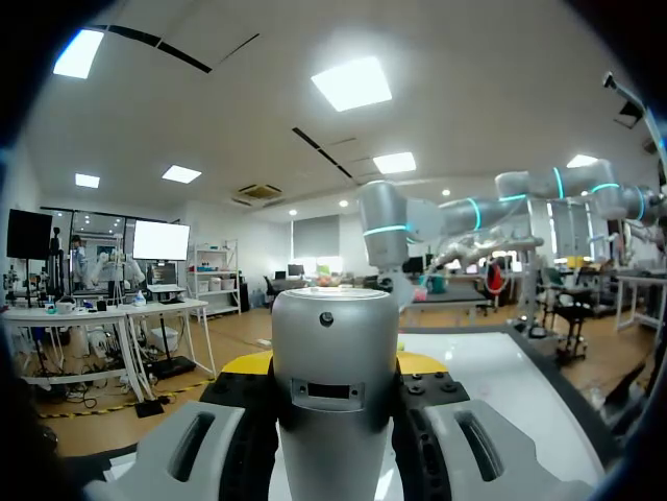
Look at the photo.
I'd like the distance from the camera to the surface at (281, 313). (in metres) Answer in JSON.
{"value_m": 0.078}
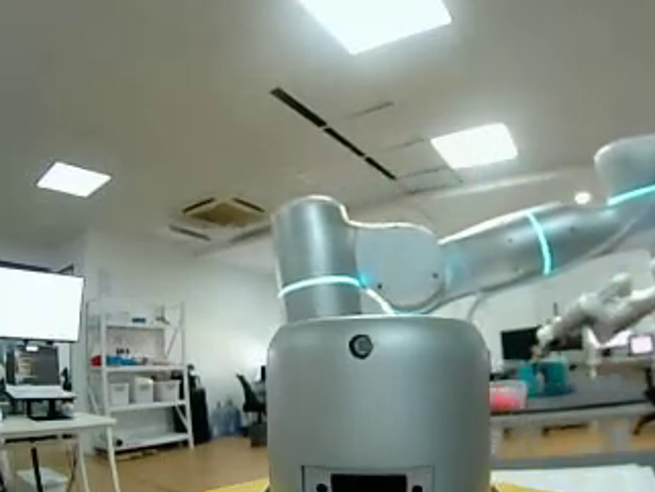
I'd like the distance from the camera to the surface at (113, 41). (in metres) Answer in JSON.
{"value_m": 2.028}
